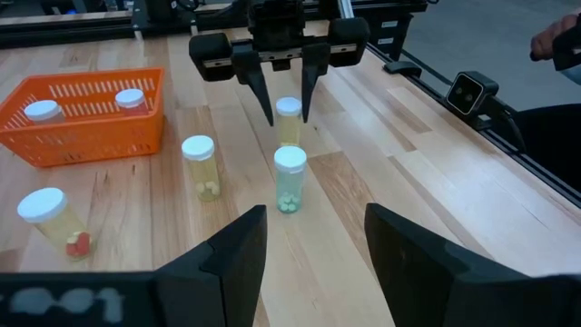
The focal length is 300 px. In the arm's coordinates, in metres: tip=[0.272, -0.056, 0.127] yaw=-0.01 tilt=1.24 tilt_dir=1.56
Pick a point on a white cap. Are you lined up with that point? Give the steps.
White cap: pixel (43, 203)
Spot straight below the gripper: below the image
Offset right in the image ≈ -0.180 m
Offset up in the image ≈ 0.063 m
Image right, in the arm's axes = (cos(yaw), sin(yaw)) = (cos(-0.01), sin(-0.01)) = (1.000, -0.010)
Image up, in the arm's axes = (-sin(yaw), cos(yaw)) = (0.010, 1.000)
Move = offset right × image right + offset up × image up = -0.180 × (1.000, -0.010) + 0.063 × (0.010, 1.000) = (-0.179, 0.065) m
Goal = tip + move = (0.272, -0.056) + (-0.179, 0.065) = (0.093, 0.009) m
Distance to move = √((-0.179)² + 0.065²) = 0.190 m
Lined up (within 0.02 m)? 0.190 ≥ 0.02, so no
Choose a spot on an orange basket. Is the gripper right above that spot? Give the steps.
Orange basket: pixel (97, 135)
Spot straight below the gripper: below the image
Offset right in the image ≈ -0.204 m
Offset up in the image ≈ 0.169 m
Image right, in the arm's axes = (cos(yaw), sin(yaw)) = (cos(-0.01), sin(-0.01)) = (1.000, -0.010)
Image up, in the arm's axes = (-sin(yaw), cos(yaw)) = (0.010, 1.000)
Move = offset right × image right + offset up × image up = -0.204 × (1.000, -0.010) + 0.169 × (0.010, 1.000) = (-0.202, 0.171) m
Goal = tip + move = (0.272, -0.056) + (-0.202, 0.171) = (0.070, 0.115) m
Distance to move = √((-0.202)² + 0.171²) = 0.265 m
Lined up (within 0.02 m)? 0.265 ≥ 0.02, so no
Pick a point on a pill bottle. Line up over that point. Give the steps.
Pill bottle: pixel (196, 145)
Spot straight below the gripper: below the image
Offset right in the image ≈ -0.091 m
Offset up in the image ≈ 0.129 m
Image right, in the arm's axes = (cos(yaw), sin(yaw)) = (cos(-0.01), sin(-0.01)) = (1.000, -0.010)
Image up, in the arm's axes = (-sin(yaw), cos(yaw)) = (0.010, 1.000)
Move = offset right × image right + offset up × image up = -0.091 × (1.000, -0.010) + 0.129 × (0.010, 1.000) = (-0.090, 0.130) m
Goal = tip + move = (0.272, -0.056) + (-0.090, 0.130) = (0.182, 0.074) m
Distance to move = √((-0.090)² + 0.130²) = 0.158 m
Lined up before the move (within 0.02 m)? 0.158 ≥ 0.02, so no
